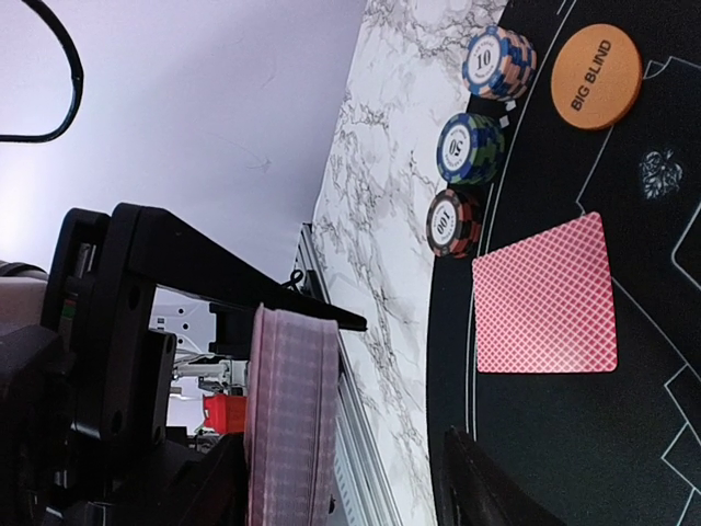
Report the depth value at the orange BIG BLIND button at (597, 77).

11.9 cm

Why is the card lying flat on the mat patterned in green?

The card lying on the mat actually has a red and white pattern, not green.

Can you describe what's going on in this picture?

A black gripper is holding something with a pale pink patterned surface, like a playing card or a deck, near a black poker mat on a white marbled surface. On and beside the mat are a face-down card, three stacks of poker chips and a round orange disc with lettering on it. Some metal equipment and a red object can be seen in the background.

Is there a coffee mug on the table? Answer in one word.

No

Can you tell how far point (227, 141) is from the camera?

55.4 cm

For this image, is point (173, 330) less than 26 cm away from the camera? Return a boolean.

false

